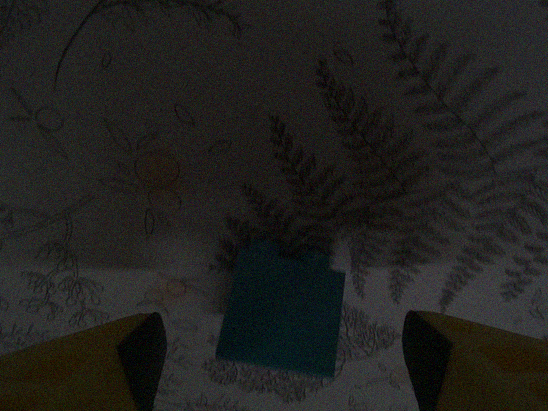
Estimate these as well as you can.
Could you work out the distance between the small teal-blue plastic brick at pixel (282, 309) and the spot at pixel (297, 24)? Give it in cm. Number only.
7.2
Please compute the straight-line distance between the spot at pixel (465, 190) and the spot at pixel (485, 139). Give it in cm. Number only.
1.5
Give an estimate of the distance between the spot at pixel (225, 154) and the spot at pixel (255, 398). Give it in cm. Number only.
10.9
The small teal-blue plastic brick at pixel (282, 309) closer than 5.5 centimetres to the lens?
No.
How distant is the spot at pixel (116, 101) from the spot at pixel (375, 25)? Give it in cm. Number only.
6.7
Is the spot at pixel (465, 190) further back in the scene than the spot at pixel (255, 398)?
No.
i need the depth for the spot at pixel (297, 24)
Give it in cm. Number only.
7.7
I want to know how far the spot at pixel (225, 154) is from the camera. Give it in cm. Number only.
9.2
